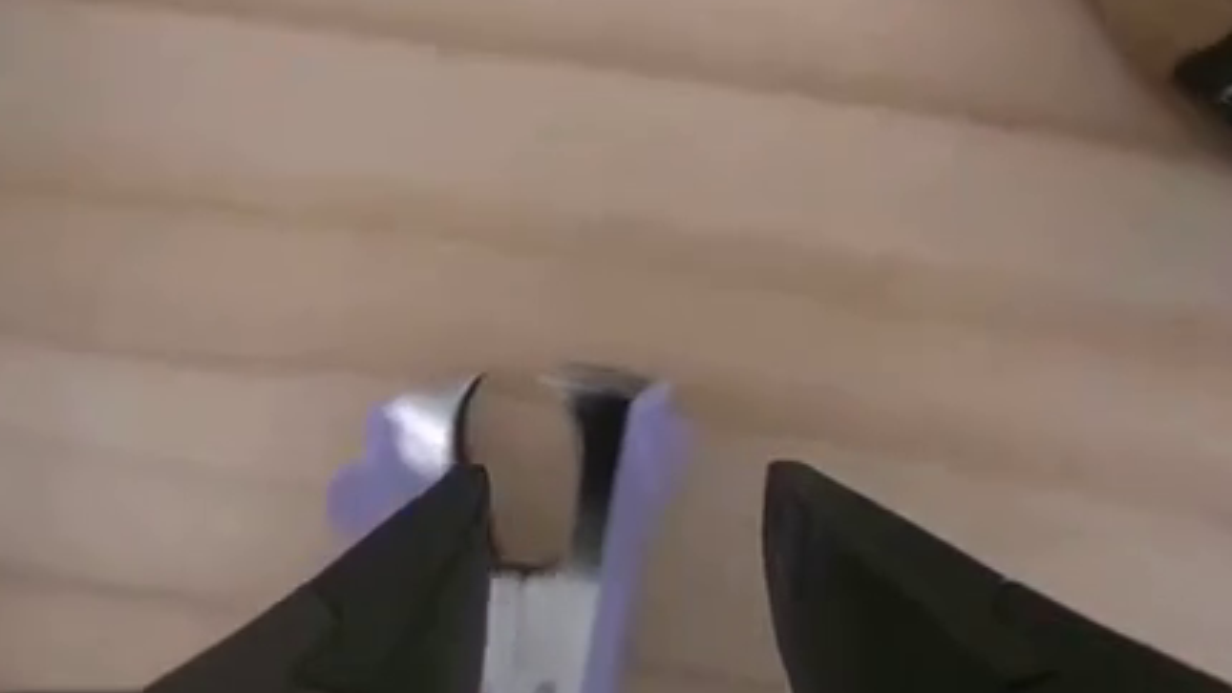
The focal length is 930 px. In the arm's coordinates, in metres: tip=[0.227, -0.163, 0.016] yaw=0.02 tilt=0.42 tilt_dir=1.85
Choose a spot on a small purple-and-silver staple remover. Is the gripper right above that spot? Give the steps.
Small purple-and-silver staple remover: at (534, 539)
Spot straight below the gripper: (644, 482)
Offset right in the picture ~ -0.016 m
Offset up in the picture ~ -0.009 m
Picture right, in the arm's axes = (cos(yaw), sin(yaw)) = (cos(0.02), sin(0.02)) = (1.000, 0.020)
Picture up, in the arm's axes = (-sin(yaw), cos(yaw)) = (-0.020, 1.000)
Move = offset right * picture right + offset up * picture up = -0.016 * (1.000, 0.020) + (-0.009) * (-0.020, 1.000) = (-0.016, -0.009) m
Goal = tip + move = (0.227, -0.163) + (-0.016, -0.009) = (0.211, -0.172) m
Distance to move = sqrt((-0.016)**2 + (-0.009)**2) = 0.018 m
Lined up (within 0.02 m)? 0.018 < 0.02, so yes
